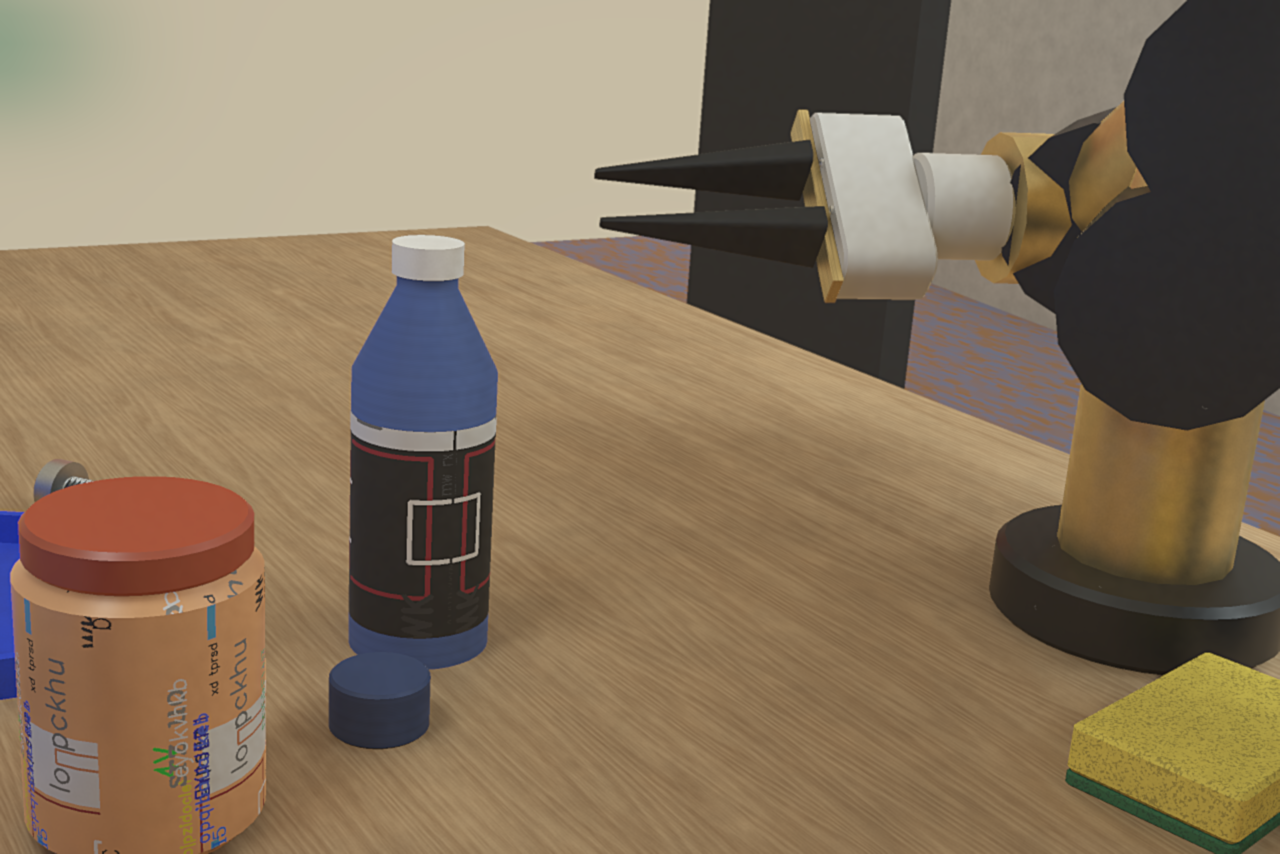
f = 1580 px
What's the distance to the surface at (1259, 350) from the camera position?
27.0 inches
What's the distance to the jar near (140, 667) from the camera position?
19.9 inches
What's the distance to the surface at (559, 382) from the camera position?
44.6 inches
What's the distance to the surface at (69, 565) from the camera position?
19.6 inches
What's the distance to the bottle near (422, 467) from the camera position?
26.0 inches
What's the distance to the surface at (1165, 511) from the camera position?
29.0 inches
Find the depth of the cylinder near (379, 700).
24.1 inches
